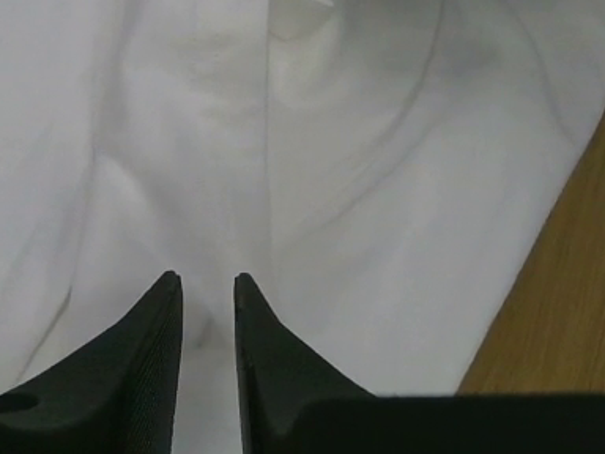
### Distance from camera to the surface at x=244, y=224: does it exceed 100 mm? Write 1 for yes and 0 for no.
1

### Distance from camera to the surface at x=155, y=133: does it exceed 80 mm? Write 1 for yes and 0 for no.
1

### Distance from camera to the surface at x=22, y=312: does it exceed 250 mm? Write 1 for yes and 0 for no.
0

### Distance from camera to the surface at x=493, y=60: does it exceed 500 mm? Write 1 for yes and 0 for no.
0

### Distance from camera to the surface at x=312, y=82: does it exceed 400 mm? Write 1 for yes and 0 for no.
0

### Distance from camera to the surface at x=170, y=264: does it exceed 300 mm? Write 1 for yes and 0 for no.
0

